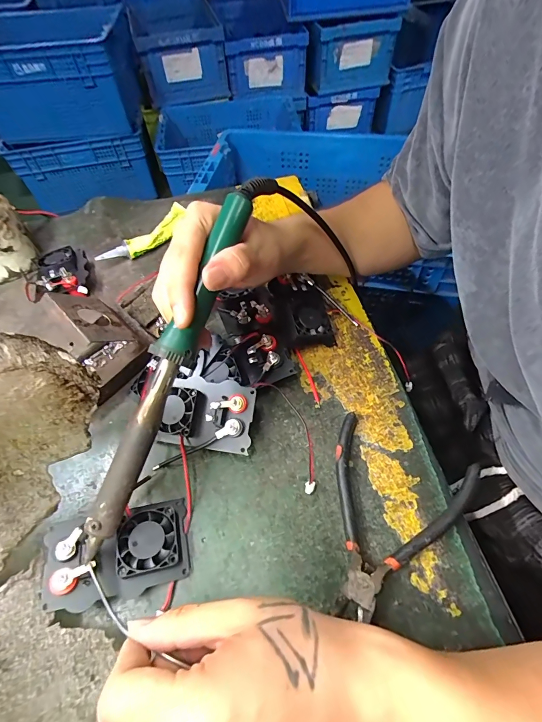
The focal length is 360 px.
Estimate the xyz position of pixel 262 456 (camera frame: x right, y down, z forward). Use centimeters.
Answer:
(-0.7, 8.0, 30.1)

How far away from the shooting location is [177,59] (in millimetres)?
1374

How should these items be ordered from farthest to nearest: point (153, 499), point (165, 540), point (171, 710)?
point (153, 499)
point (165, 540)
point (171, 710)

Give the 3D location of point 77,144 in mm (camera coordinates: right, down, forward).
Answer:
(-748, -839, 1390)

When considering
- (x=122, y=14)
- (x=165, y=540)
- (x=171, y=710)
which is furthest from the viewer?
(x=122, y=14)

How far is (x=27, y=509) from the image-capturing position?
0.821 feet

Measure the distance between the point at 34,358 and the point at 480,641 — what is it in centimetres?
31.8

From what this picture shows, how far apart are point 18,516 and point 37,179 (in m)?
1.692

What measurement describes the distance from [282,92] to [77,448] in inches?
68.88

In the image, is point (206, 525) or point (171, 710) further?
point (206, 525)

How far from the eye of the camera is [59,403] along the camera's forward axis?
237 mm

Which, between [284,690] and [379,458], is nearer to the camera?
[284,690]

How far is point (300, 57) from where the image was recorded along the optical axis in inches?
58.68

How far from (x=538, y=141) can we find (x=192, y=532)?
1.174ft

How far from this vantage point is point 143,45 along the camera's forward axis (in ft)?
4.319

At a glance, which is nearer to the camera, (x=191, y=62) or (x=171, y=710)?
(x=171, y=710)

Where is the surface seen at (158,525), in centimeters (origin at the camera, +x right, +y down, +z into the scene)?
(-8.1, 11.8, 25.9)

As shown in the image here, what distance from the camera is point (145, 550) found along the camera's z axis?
0.248m

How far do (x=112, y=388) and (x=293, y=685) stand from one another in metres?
0.261

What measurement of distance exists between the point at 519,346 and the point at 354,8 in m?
1.810

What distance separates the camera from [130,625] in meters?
0.193

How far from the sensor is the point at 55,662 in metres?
0.206

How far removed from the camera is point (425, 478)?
283mm
